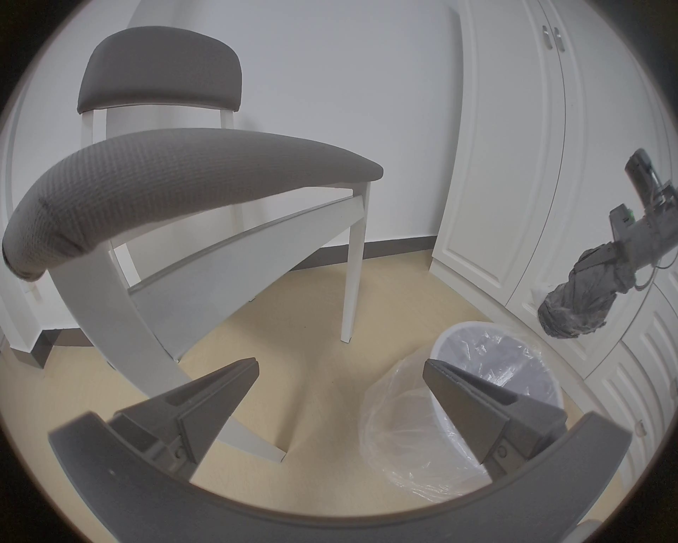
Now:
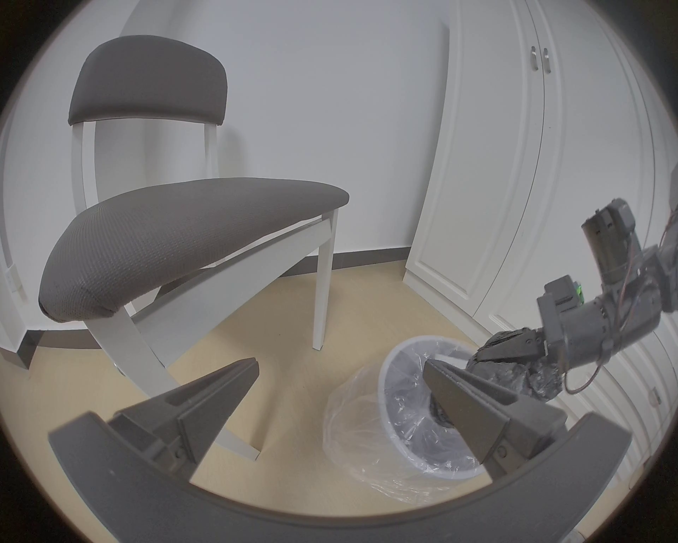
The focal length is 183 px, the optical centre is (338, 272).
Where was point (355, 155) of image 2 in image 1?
[375, 141]
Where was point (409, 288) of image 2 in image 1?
[437, 278]
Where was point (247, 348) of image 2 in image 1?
[270, 343]
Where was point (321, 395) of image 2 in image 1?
[352, 392]
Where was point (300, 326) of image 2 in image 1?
[326, 318]
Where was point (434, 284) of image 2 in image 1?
[464, 272]
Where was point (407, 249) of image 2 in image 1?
[433, 238]
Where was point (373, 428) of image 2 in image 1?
[425, 427]
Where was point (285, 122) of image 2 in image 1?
[302, 109]
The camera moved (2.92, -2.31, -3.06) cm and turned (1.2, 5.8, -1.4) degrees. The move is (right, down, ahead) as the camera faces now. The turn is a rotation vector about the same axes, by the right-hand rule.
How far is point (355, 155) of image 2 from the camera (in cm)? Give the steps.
Match in image 1: (375, 141)
Lens distortion: too large to triangulate
Depth ≈ 69.2 cm
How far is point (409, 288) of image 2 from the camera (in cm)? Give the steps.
Match in image 1: (437, 278)
Lens distortion: too large to triangulate
Depth ≈ 88.5 cm
